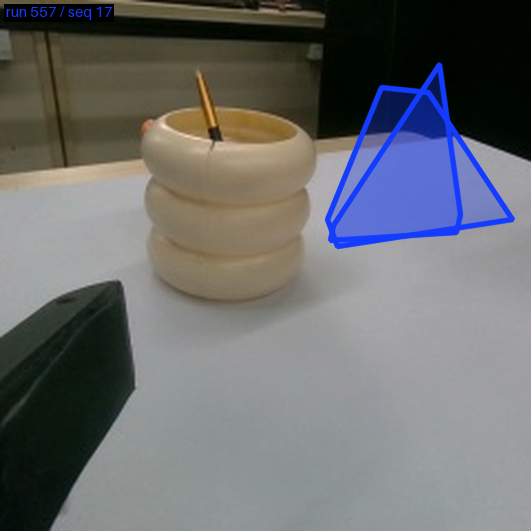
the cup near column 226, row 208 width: 9.7 cm
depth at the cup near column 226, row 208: 26.5 cm
